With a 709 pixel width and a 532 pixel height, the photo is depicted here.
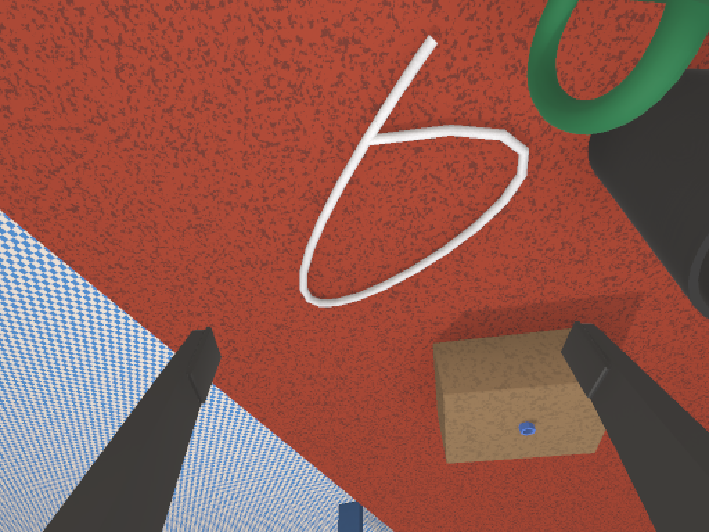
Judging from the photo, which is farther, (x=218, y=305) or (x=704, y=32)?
(x=218, y=305)

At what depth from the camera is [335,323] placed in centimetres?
28.0

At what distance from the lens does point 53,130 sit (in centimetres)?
19.3

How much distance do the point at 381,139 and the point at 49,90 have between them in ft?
0.538

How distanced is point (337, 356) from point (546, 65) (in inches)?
9.40

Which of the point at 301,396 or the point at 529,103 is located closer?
the point at 529,103

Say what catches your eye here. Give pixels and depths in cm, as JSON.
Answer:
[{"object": "nut", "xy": [526, 428], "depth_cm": 27.1}, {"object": "box", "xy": [511, 396], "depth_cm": 25.5}]

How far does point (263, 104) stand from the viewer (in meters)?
0.184

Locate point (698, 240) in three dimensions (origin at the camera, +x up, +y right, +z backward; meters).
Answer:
(0.008, 0.109, -0.118)

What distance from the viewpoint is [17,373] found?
1512 millimetres

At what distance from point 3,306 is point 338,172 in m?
1.623

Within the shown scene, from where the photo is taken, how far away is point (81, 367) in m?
1.486

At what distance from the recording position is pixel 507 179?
0.208 meters

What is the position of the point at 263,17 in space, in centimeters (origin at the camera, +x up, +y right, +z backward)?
(10.8, -4.0, -16.2)

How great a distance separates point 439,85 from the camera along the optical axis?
178 mm

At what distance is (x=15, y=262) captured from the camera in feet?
3.807

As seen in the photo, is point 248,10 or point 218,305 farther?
point 218,305

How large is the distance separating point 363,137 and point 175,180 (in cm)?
10.9
